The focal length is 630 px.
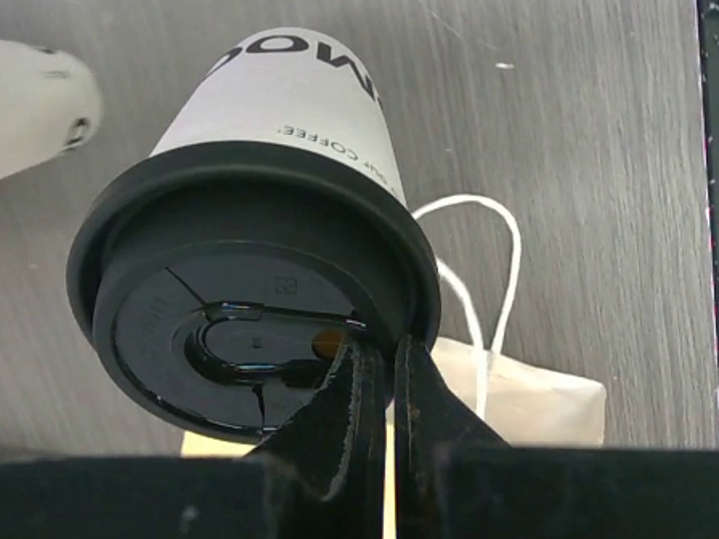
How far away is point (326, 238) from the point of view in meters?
0.128

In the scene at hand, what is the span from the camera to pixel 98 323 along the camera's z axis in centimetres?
14.0

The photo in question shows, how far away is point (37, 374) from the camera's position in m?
0.485

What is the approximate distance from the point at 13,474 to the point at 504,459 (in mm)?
26

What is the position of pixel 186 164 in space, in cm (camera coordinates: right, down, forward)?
(-3.4, -2.1, 12.8)

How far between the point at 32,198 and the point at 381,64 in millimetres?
254

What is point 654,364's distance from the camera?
1.185ft

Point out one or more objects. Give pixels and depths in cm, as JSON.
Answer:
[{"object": "table", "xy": [560, 37], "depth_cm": 31.7}, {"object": "paper bag", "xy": [536, 393], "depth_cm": 38.4}]

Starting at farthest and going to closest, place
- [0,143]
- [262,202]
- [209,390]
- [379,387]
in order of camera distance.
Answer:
[0,143] > [209,390] > [262,202] > [379,387]

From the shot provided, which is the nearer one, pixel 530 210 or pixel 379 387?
pixel 379 387

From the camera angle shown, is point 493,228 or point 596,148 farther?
point 493,228

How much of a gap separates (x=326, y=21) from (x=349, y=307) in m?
0.255

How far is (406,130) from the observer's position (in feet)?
1.161

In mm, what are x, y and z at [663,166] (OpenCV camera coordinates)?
(162, -55, 324)

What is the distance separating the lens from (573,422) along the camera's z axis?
386 millimetres

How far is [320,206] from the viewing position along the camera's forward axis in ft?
0.433

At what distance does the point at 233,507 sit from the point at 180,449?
475 mm

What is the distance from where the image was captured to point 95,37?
0.384 meters
